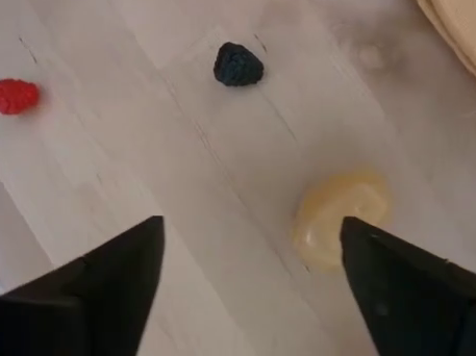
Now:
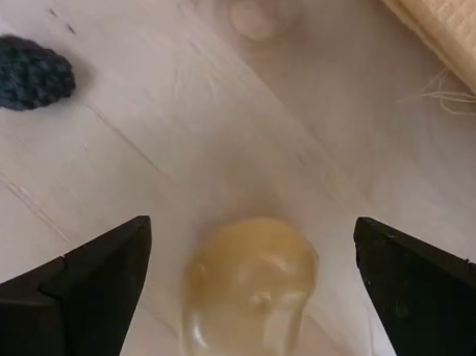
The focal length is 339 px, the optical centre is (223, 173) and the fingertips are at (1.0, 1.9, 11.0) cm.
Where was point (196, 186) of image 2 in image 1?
[314, 153]
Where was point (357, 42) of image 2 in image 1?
[436, 78]
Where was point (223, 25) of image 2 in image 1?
[354, 57]
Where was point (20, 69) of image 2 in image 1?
[242, 62]
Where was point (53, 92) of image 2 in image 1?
[250, 79]
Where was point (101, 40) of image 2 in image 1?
[280, 56]
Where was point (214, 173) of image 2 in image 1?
[328, 146]
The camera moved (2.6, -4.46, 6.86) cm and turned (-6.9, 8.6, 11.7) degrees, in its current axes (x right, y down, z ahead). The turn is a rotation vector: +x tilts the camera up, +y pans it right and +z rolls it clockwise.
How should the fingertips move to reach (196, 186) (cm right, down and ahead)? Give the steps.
Match in image 1: (314, 153)
Lens distortion: small
Corrected for the turn = (314, 153) rotated by (6.9, -8.6, -11.7) degrees = (253, 100)
Disparity in y = 100 - 186 = -86 px
Pixels from centre = 100 - 173 = -73 px
Depth = (focal length · move down - pixels from centre · move ahead) / disparity = (339 · (-4.46) - (-73) · 6.86) / (-86) = (-1511.94 - (-500.78)) / (-86) = -1011.16 / (-86) = 11.8 cm
Right of the camera = (x - centre x) · depth / focal length = (196 - 223) · 11.8 / 339 = -0.9 cm
Down from the camera = (y - centre y) · depth / focal length = (186 - 173) · 11.8 / 339 = 0.5 cm
Offset = (right, down, depth) - fingertips = (-0.9, 0.5, 11.8) - (1.0, 1.9, 11.0) = (-1.9, -1.4, 0.8) cm
Between the fingers? maybe
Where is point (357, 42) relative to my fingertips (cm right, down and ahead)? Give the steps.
Match in image 1: (436, 78)
Lens distortion: small
Corrected for the turn = (436, 78) rotated by (6.9, -8.6, -11.7) degrees = (353, 6)
Disparity in y = 6 - 42 = -36 px
Pixels from centre = 6 - 173 = -167 px
Depth = (focal length · move down - pixels from centre · move ahead) / disparity = (339 · (-4.46) - (-167) · 6.86) / (-36) = (-1511.94 - (-1145.62)) / (-36) = -366.32 / (-36) = 10.2 cm
Right of the camera = (x - centre x) · depth / focal length = (357 - 223) · 10.2 / 339 = 4.0 cm
Down from the camera = (y - centre y) · depth / focal length = (42 - 173) · 10.2 / 339 = -3.9 cm
Offset = (right, down, depth) - fingertips = (4.0, -3.9, 10.2) - (1.0, 1.9, 11.0) = (3.0, -5.8, -0.8) cm
Between the fingers? no
